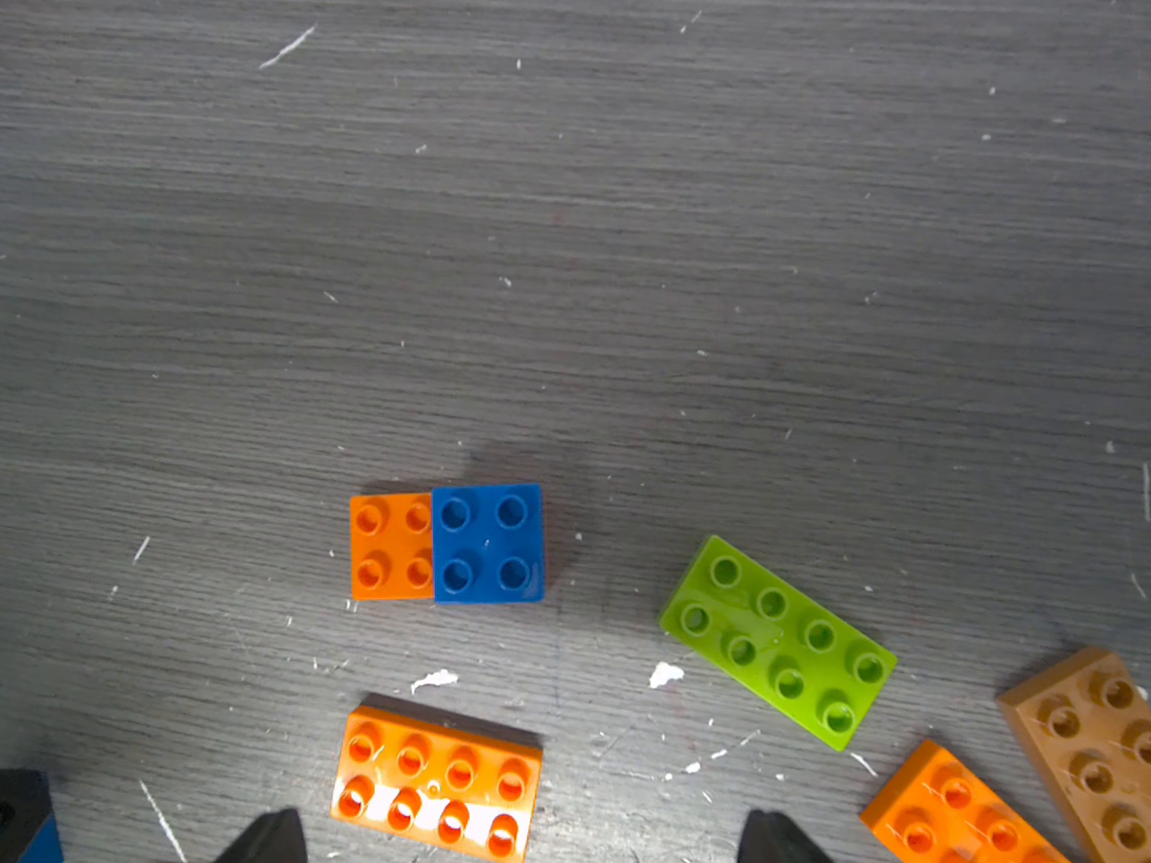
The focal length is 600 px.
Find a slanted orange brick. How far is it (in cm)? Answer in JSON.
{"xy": [936, 816], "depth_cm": 17.1}
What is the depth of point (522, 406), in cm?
19.9
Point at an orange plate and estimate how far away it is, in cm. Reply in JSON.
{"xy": [388, 518], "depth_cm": 19.0}
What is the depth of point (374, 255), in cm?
20.6
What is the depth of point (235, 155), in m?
0.21
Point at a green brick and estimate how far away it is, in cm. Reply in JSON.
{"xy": [739, 615], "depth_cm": 17.9}
